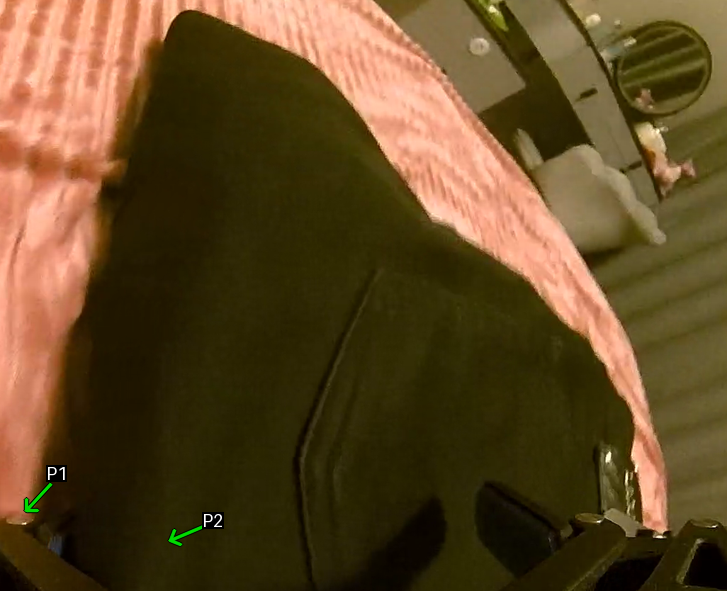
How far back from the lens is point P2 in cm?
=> 8.9cm.
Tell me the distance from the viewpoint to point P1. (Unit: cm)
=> 9.2cm.
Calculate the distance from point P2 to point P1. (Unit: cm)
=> 3.7cm.
